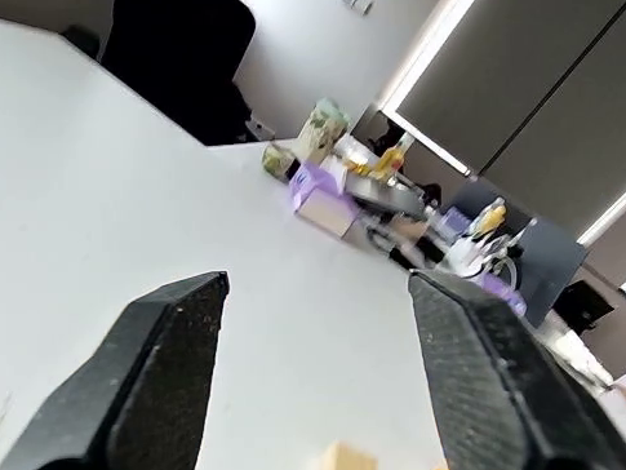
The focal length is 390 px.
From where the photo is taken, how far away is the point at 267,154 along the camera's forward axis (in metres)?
0.69

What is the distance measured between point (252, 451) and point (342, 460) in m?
0.06

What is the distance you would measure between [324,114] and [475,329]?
2.595ft

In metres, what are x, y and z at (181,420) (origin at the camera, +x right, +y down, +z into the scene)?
(-0.024, 0.034, 0.070)

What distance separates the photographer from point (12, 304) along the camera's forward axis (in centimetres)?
21.6

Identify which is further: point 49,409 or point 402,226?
point 402,226

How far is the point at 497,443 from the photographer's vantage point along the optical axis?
5.6 centimetres

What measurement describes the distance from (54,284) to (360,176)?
0.96m

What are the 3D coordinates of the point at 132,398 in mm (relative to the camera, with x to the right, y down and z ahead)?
(-26, 23, 55)

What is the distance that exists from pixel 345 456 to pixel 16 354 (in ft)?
0.64

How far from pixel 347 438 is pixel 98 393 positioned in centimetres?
27.0

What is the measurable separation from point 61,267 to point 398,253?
0.62 m

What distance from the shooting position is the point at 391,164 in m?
1.26

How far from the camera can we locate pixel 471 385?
64 mm

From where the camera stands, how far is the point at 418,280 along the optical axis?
0.09m

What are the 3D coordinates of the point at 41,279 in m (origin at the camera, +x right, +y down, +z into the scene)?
(-0.168, 0.028, 0.242)

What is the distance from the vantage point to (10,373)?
0.610 ft

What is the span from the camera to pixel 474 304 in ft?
0.23

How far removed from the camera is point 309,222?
633 millimetres
